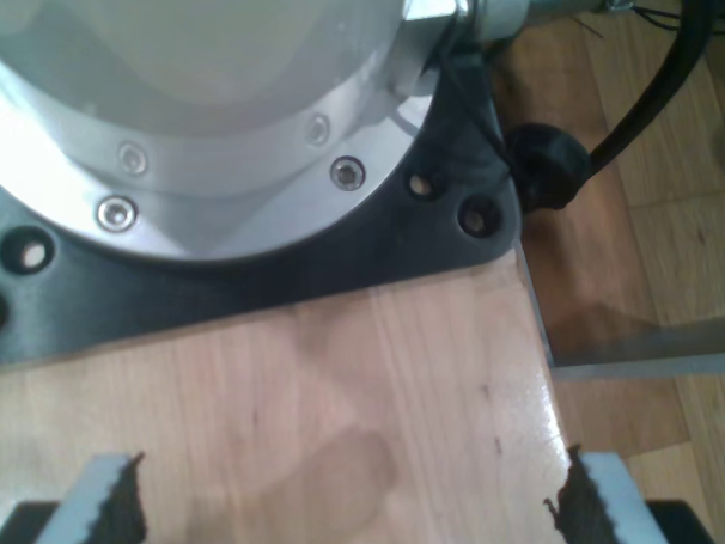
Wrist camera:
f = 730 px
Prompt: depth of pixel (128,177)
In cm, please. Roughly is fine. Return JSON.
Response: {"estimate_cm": 17}

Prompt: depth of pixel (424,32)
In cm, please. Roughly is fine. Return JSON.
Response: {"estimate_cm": 16}

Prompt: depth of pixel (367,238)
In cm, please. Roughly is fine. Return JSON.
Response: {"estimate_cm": 19}

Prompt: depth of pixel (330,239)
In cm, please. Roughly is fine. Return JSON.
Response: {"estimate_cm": 19}

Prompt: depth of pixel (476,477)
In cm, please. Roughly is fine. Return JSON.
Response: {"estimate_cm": 19}

